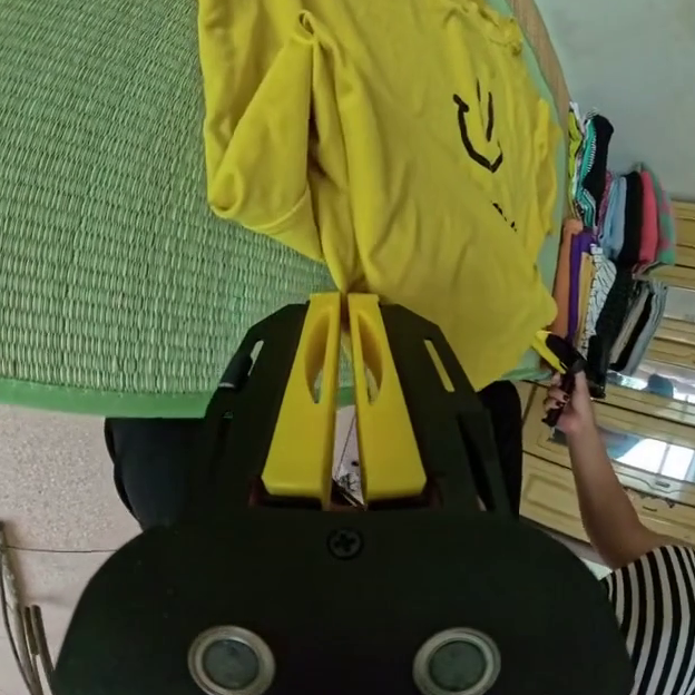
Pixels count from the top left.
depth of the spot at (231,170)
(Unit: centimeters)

10.8 centimetres

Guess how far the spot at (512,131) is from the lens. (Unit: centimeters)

32.0 centimetres

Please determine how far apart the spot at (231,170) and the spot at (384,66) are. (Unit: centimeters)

15.5 centimetres

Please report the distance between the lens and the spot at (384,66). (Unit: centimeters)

16.2 centimetres

